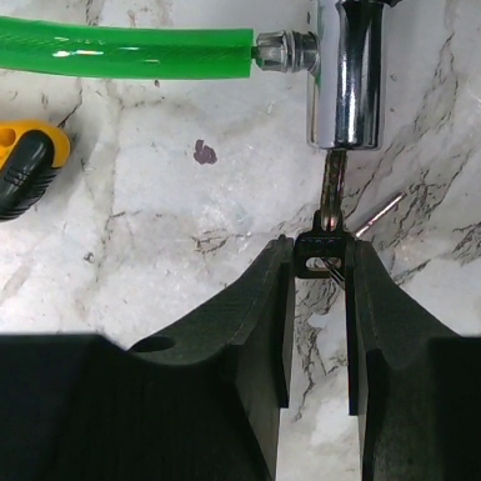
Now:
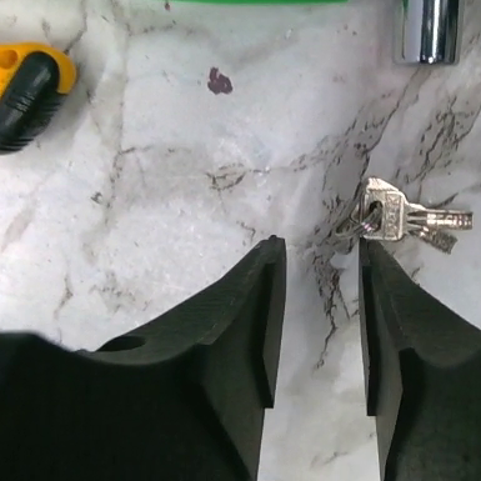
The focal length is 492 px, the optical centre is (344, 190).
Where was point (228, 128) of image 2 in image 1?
[212, 195]
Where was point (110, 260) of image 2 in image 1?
[100, 316]
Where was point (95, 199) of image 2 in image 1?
[87, 258]
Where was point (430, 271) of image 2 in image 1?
hidden
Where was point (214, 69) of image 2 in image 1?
[200, 141]
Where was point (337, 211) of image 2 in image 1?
hidden
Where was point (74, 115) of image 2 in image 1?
[69, 182]
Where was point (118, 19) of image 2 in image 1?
[110, 94]
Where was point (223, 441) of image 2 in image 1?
on the gripper
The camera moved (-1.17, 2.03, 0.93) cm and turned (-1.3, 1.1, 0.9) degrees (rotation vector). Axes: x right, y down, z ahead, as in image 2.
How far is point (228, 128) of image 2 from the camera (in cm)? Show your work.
Same point in image 1: (212, 195)
Lens distortion: small
Corrected for the turn = (212, 195) rotated by (1.3, -1.1, -0.9) degrees = (202, 186)
Shift in y = 186 - 128 = 58 px
Pixels from centre = 186 - 190 = -4 px
Depth = (focal length * move down - pixels from centre * move ahead) / shift = (492 * 2.03 - (-4) * 0.93) / 58 = (998.76 - (-3.72)) / 58 = 1002.48 / 58 = 17.3 cm
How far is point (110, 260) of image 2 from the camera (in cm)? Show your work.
Same point in image 1: (100, 316)
Lens distortion: small
Corrected for the turn = (100, 316) rotated by (1.3, -1.1, -0.9) degrees = (91, 309)
Shift in y = 309 - 260 = 49 px
Pixels from centre = 309 - 190 = 119 px
Depth = (focal length * move down - pixels from centre * move ahead) / shift = (492 * 2.03 - 119 * 0.93) / 49 = (998.76 - 110.67) / 49 = 888.09 / 49 = 18.1 cm
